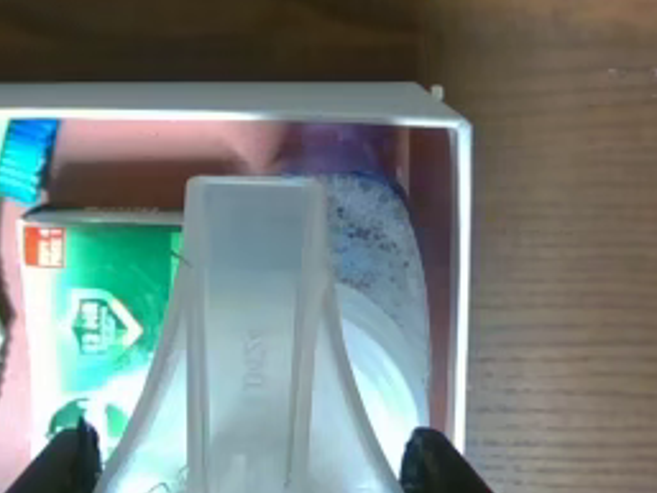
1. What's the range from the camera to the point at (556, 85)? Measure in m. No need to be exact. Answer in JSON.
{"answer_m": 0.23}
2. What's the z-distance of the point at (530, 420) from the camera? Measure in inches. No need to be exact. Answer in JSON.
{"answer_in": 10}
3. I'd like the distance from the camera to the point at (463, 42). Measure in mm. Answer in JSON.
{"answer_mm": 231}
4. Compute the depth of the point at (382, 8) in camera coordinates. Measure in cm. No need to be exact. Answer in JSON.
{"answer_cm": 23}
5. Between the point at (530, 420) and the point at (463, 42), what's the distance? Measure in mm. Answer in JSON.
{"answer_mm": 115}
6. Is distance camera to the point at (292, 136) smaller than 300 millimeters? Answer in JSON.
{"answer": true}
